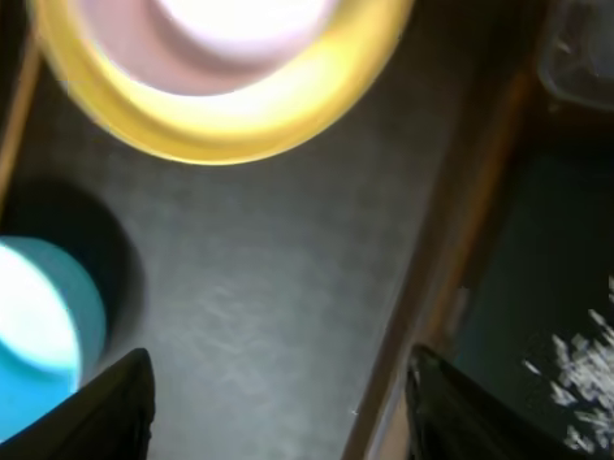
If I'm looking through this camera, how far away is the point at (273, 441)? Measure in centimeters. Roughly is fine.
26 centimeters.
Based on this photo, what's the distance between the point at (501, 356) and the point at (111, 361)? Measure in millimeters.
229 millimeters.
